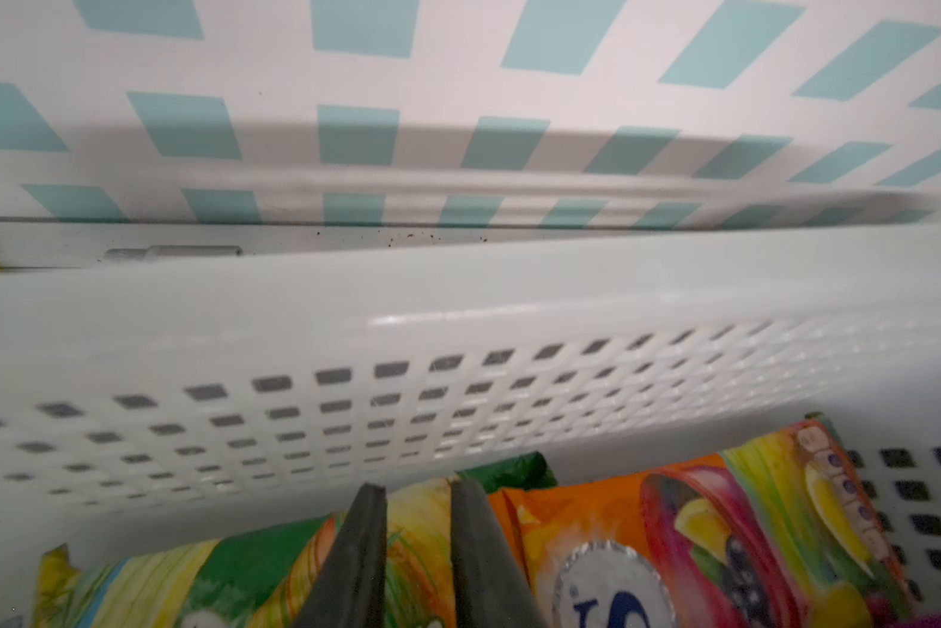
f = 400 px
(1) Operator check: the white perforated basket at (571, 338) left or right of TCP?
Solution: right
